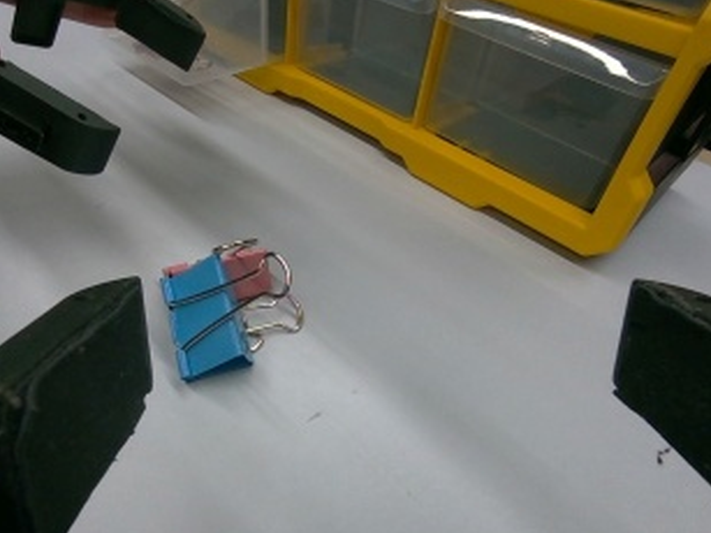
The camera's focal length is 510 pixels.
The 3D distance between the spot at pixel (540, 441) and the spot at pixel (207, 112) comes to thirty centimetres.
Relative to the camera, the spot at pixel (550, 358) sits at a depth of twenty-two centimetres.
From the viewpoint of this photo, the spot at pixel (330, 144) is thirty-four centimetres away.
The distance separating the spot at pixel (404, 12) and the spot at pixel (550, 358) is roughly twenty-one centimetres.
